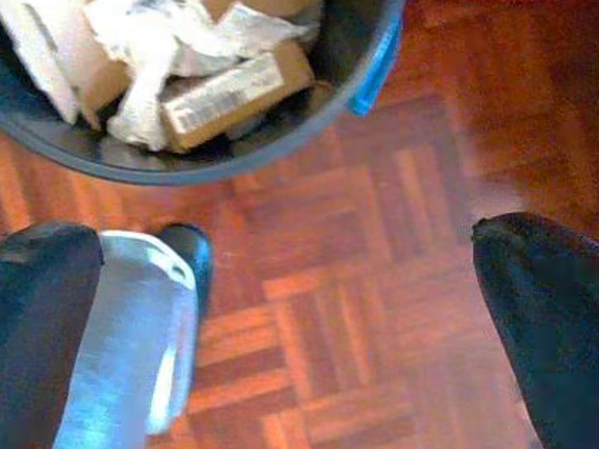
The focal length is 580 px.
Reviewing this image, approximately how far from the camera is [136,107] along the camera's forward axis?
0.45m

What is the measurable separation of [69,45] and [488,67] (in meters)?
0.44

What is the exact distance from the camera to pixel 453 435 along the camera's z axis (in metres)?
0.69

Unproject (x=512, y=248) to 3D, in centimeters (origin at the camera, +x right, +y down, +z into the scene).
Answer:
(3.3, 0.4, 9.0)

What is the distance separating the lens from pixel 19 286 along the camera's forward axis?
2.80 inches

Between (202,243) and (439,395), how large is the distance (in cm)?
32.7

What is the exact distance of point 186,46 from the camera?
1.519ft

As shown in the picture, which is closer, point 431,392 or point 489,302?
point 489,302

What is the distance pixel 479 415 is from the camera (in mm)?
689

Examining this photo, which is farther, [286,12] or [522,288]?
[286,12]

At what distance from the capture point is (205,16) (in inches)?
17.98

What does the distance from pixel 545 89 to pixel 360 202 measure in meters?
0.25

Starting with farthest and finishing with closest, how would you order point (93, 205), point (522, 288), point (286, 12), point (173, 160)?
point (93, 205), point (286, 12), point (173, 160), point (522, 288)

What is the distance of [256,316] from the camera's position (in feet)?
2.14

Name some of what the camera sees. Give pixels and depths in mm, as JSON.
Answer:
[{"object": "bin", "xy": [153, 140], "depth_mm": 456}]

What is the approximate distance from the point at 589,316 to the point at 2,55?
0.41 m

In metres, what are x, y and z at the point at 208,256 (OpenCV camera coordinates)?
(-0.101, 0.035, 0.630)

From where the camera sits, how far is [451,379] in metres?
0.68
